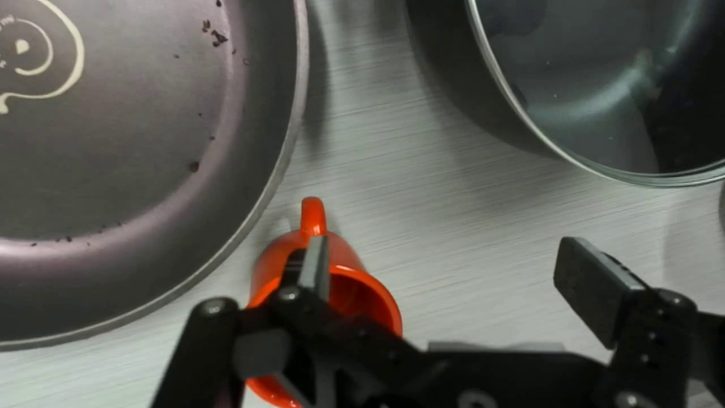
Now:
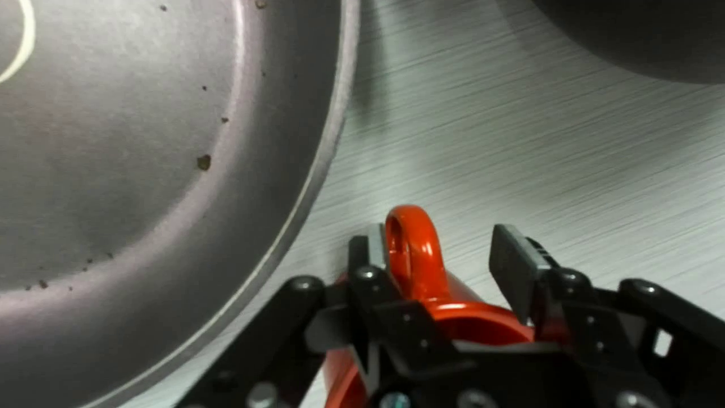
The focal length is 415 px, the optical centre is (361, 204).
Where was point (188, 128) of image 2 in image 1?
[185, 141]
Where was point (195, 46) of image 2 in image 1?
[196, 85]
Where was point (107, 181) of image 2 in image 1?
[123, 172]
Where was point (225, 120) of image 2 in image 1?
[212, 138]
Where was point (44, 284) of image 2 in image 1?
[69, 239]
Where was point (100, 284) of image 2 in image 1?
[110, 244]
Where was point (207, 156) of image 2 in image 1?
[196, 162]
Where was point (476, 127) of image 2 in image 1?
[395, 161]
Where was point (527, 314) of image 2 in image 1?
on the gripper
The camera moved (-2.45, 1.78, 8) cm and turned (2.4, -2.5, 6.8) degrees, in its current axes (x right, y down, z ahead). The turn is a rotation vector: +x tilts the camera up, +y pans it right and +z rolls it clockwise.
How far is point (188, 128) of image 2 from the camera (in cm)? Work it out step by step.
Match in image 1: (185, 141)
Lens distortion: small
With the camera's turn undone = (185, 141) rotated by (-2.4, 2.5, -6.8) degrees = (202, 179)
Disparity in y = 179 - 128 = 51 px
Pixels from centre = 179 - 204 = -25 px
Depth = (focal length * move down - pixels from centre * move ahead) / disparity = (415 * 1.78 - (-25) * 8) / 51 = (738.7 - (-200)) / 51 = 938.7 / 51 = 18.4 cm
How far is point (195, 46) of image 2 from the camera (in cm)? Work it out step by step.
Match in image 1: (196, 85)
Lens distortion: small
With the camera's turn undone = (196, 85) rotated by (-2.4, 2.5, -6.8) degrees = (207, 124)
Disparity in y = 124 - 46 = 78 px
Pixels from centre = 124 - 204 = -80 px
Depth = (focal length * move down - pixels from centre * move ahead) / disparity = (415 * 1.78 - (-80) * 8) / 78 = (738.7 - (-640)) / 78 = 1378.7 / 78 = 17.7 cm
